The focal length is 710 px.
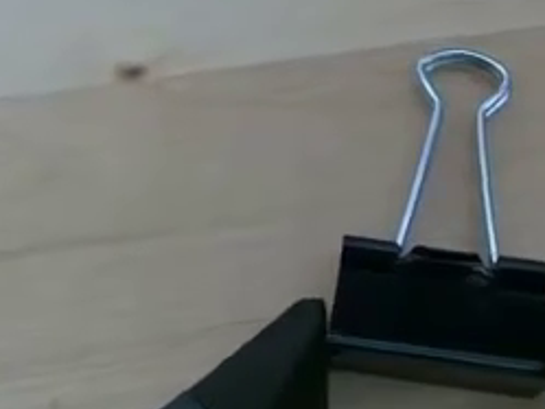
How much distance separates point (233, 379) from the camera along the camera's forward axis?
79 millimetres

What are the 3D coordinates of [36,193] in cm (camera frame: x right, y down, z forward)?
(-3.9, -0.2, 12.4)

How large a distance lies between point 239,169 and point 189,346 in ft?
0.100

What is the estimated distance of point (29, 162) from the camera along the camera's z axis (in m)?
0.125

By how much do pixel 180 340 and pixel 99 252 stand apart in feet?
0.065

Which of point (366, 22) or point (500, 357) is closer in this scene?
point (500, 357)

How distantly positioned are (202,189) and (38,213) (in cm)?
2.7

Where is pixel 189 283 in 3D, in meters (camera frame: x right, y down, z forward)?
(-0.013, 0.013, 0.118)

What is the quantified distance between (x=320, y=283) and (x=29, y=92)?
0.060 metres

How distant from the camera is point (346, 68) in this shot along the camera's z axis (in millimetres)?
126

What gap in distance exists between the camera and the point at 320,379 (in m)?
0.092

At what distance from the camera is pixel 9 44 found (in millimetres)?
131

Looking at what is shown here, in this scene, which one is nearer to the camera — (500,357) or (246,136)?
(500,357)

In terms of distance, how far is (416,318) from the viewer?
10.4 centimetres

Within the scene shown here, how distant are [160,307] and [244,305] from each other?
1.3cm

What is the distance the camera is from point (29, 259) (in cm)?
12.1

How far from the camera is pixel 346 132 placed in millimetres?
123

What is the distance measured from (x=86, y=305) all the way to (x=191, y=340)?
0.059 feet

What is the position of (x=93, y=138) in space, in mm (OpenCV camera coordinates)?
(-30, -11, 126)

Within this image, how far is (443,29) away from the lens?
0.127 meters

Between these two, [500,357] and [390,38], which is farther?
[390,38]
